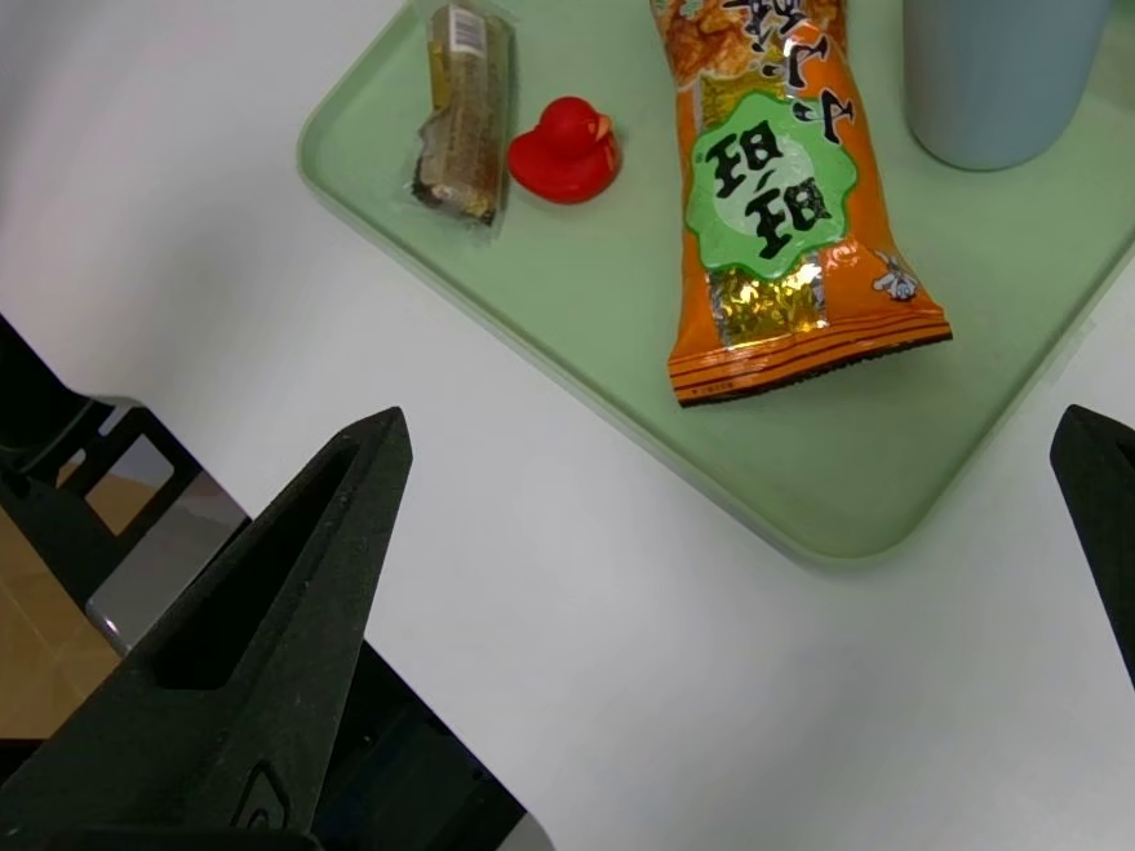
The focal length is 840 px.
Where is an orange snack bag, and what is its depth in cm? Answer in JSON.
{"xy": [807, 301], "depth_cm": 31.9}
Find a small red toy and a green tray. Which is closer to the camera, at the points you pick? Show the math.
Small red toy: pixel (566, 156), depth ~ 37.5 cm
Green tray: pixel (830, 456), depth ~ 33.1 cm
Depths: 33.1 < 37.5
Answer: green tray
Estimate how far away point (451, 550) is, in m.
0.37
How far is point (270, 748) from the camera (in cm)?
7.5
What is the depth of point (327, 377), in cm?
41.2
